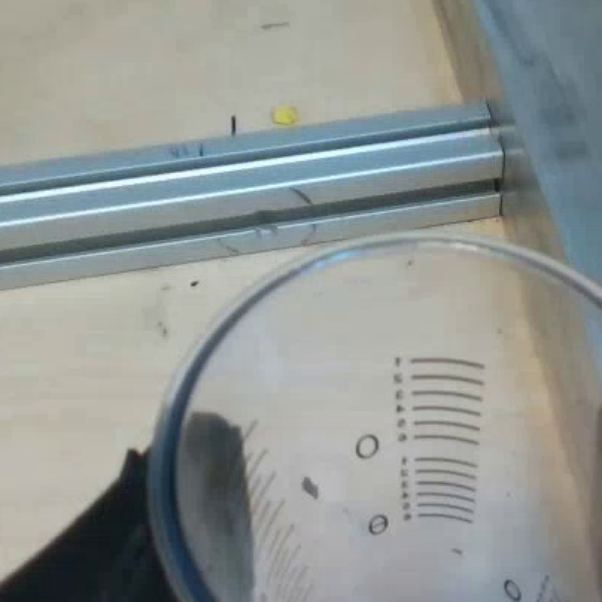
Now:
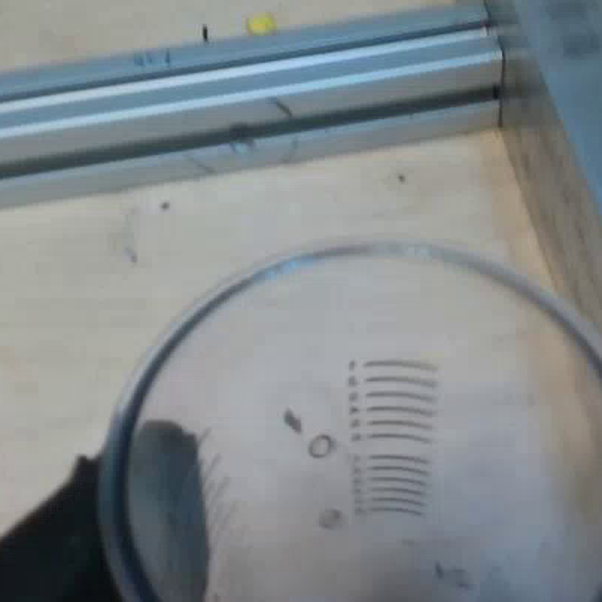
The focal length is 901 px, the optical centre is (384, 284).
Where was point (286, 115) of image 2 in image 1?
[306, 203]
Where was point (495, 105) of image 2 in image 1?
[496, 196]
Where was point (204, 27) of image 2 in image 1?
[233, 118]
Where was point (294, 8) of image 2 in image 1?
[315, 101]
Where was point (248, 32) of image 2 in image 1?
[273, 124]
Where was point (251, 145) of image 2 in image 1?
[273, 229]
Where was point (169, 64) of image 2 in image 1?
[201, 156]
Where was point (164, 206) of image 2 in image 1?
[194, 283]
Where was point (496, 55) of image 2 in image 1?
[497, 152]
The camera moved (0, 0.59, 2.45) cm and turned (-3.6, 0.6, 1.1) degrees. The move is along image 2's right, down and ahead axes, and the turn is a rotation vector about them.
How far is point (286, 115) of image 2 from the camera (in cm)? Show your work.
In image 1: (306, 203)
Lens distortion: small
With the camera's turn undone = (306, 203) rotated by (3.6, -0.6, -1.1) degrees = (294, 147)
Disparity in y = 147 - 115 = 32 px
Pixels from centre = 147 - 284 = -137 px
Depth = (focal length · move down - pixels from centre · move ahead) / disparity = (901 · 0.59 - (-137) · 2.45) / 32 = (531.59 - (-335.65)) / 32 = 867.24 / 32 = 27.1 cm
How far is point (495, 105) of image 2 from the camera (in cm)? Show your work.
In image 1: (496, 196)
Lens distortion: small
With the camera's turn undone = (496, 196) rotated by (3.6, -0.6, -1.1) degrees = (485, 137)
Disparity in y = 137 - 105 = 32 px
Pixels from centre = 137 - 284 = -147 px
Depth = (focal length · move down - pixels from centre · move ahead) / disparity = (901 · 0.59 - (-147) · 2.45) / 32 = (531.59 - (-360.15)) / 32 = 891.74 / 32 = 27.9 cm
